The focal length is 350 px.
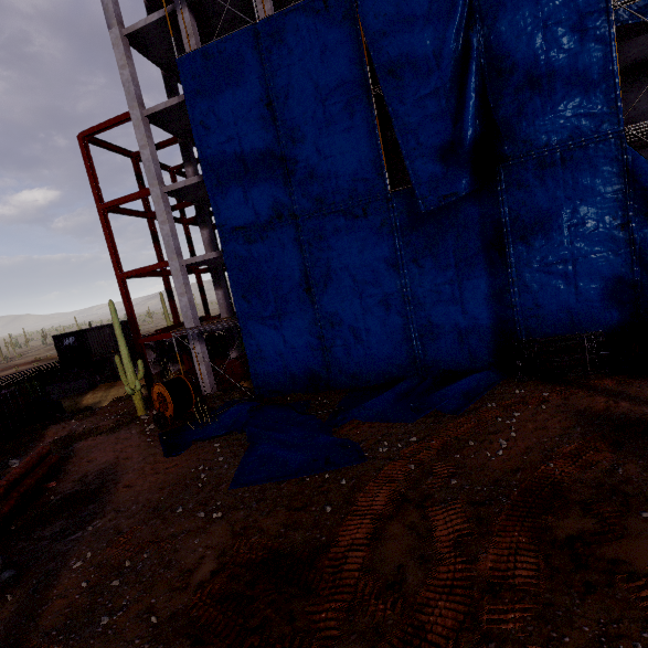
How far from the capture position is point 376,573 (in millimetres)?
6364

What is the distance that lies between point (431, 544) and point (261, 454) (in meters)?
6.27

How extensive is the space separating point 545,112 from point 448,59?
13.0ft

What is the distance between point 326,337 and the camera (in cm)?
1621

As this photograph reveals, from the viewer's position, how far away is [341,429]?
40.1 feet

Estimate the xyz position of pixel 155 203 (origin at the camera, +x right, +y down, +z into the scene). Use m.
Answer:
(-9.22, -6.54, 18.95)

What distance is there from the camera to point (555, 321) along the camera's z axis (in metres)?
14.0

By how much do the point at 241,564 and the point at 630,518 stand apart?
7270mm

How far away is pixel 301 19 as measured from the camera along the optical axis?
556 inches

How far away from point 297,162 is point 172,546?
14.2 meters

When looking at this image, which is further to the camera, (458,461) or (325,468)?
(325,468)

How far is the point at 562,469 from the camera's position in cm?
792

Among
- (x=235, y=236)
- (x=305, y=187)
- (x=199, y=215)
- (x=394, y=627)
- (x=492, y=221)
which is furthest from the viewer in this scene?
(x=199, y=215)

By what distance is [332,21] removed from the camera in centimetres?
1388

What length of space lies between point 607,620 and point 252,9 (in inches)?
1005

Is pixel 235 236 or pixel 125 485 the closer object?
pixel 125 485

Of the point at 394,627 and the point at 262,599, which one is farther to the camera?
the point at 262,599

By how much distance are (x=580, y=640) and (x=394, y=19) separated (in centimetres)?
1759

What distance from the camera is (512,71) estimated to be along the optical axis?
42.2ft

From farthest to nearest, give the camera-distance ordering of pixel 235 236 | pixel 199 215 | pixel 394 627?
pixel 199 215
pixel 235 236
pixel 394 627

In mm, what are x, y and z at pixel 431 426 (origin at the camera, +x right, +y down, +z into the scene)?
(3342, 3228, 11198)

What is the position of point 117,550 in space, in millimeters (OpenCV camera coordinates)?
(-4920, 5383, 8238)

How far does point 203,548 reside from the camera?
773 centimetres
